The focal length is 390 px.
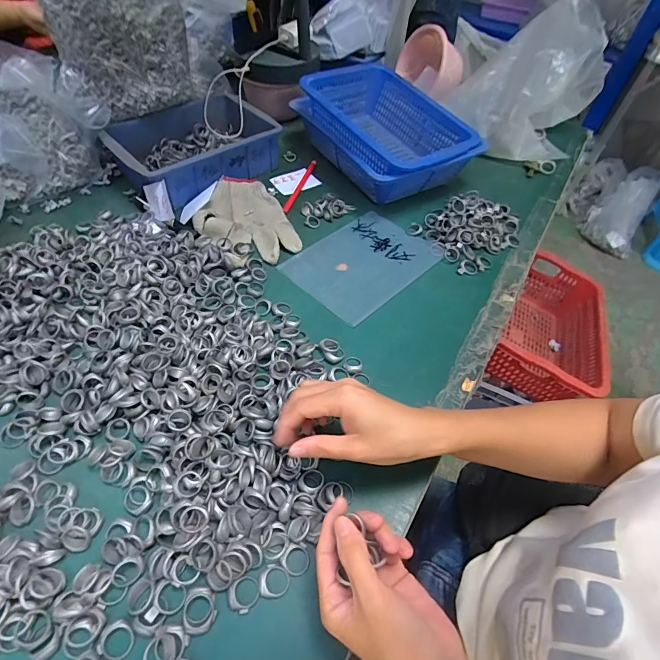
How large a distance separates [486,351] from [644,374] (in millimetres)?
1308

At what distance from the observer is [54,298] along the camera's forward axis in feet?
1.582

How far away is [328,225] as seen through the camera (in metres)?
0.605

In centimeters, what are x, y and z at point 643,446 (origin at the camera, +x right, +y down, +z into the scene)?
(24.2, 9.0, 30.1)

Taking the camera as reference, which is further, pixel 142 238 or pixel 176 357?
pixel 142 238

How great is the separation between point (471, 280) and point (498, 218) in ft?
0.486

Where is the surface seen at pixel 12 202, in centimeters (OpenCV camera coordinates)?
(-49.2, -19.7, 60.4)

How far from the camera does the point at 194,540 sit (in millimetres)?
302

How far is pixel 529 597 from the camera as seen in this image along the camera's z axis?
0.272 metres

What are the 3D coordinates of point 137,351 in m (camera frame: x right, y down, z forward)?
(-0.212, 0.024, 0.429)

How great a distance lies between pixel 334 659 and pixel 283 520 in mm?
100

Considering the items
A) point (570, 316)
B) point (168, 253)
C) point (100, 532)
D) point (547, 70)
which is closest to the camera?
point (100, 532)

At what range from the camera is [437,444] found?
30.6cm

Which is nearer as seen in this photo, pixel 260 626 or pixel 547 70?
pixel 260 626

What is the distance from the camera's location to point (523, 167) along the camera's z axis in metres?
0.738

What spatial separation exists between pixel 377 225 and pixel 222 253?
23.8cm

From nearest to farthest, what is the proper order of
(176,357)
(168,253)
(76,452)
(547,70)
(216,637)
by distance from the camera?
(216,637) < (76,452) < (176,357) < (168,253) < (547,70)

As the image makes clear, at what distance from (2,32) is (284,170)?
0.926m

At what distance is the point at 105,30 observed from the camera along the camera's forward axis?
57.2 cm

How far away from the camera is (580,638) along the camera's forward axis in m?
0.216

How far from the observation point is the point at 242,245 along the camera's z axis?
1.795 feet

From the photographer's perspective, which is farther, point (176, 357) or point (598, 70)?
point (598, 70)

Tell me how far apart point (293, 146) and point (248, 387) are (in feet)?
1.763
